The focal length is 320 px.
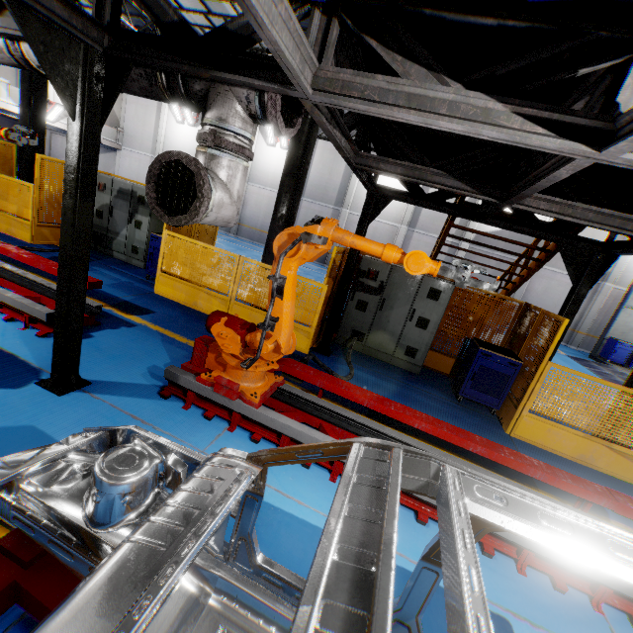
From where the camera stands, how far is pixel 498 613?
8.50 ft

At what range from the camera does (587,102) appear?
2330mm

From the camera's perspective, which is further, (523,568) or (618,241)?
(618,241)

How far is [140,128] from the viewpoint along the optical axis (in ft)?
82.8

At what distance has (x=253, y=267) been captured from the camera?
21.7ft

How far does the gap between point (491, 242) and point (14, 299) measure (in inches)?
855

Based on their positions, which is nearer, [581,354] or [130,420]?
[130,420]

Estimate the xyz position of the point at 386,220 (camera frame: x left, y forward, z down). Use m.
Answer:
(-4.64, 21.08, -6.42)

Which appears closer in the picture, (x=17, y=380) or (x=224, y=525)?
(x=224, y=525)

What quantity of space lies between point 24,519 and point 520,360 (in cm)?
698

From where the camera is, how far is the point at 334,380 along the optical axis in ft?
14.4

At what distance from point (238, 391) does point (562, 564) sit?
3.58m

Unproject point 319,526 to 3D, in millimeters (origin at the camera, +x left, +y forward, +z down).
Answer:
(-31, 2877, 1910)

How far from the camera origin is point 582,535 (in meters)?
1.03

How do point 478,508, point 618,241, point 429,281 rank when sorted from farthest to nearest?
point 429,281
point 618,241
point 478,508

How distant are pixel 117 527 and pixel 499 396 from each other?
6554 millimetres

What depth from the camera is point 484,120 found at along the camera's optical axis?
2.08 meters

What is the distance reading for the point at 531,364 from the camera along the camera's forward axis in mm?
5785

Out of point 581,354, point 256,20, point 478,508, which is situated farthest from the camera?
point 581,354

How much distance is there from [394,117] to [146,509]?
294cm

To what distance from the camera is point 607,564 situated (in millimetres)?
976

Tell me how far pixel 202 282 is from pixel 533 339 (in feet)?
22.6

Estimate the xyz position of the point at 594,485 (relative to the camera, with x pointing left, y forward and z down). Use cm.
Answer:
(-328, 373, 199)
